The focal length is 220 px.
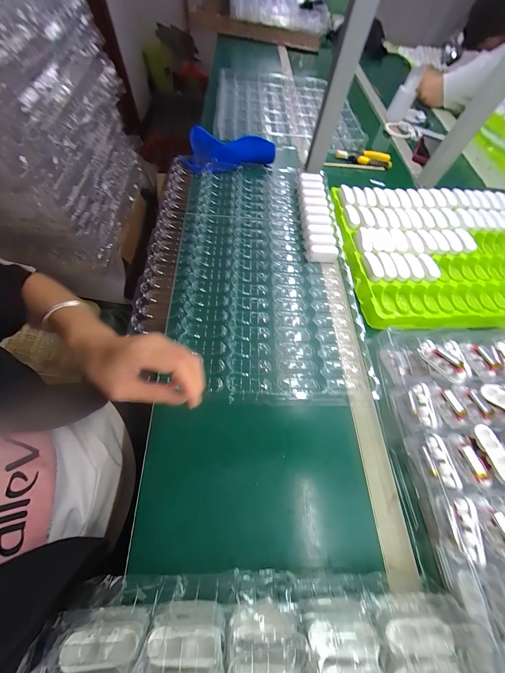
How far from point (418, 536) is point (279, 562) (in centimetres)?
18.0

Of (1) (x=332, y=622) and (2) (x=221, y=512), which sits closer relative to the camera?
(1) (x=332, y=622)

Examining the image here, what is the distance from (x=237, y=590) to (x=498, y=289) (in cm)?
67.4

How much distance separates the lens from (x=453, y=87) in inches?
31.58

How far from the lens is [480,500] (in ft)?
0.88

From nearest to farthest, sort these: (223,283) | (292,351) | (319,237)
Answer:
(292,351) → (223,283) → (319,237)

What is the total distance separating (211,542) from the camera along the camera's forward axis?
0.851 ft

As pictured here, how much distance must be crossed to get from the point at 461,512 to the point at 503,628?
116 mm

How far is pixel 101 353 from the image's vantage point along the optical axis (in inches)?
8.71

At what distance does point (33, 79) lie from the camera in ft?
1.58

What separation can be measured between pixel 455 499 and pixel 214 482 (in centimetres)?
30.4

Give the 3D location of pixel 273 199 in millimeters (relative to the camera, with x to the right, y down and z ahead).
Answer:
(52, -339, 537)

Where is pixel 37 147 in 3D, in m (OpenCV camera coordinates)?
(-0.500, -0.440, 0.504)

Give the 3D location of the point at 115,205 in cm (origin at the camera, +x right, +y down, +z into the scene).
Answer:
(-53.4, -50.9, 84.4)

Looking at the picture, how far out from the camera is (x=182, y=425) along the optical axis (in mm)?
314

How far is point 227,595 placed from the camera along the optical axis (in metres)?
0.22

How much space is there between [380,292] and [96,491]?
58.7 centimetres

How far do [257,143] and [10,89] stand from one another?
52.3 cm

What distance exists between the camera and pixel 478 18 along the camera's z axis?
702mm

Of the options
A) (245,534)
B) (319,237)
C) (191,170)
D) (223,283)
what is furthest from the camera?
(191,170)

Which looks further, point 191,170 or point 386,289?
point 191,170

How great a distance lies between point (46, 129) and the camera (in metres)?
0.53

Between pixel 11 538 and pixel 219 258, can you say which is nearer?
pixel 11 538
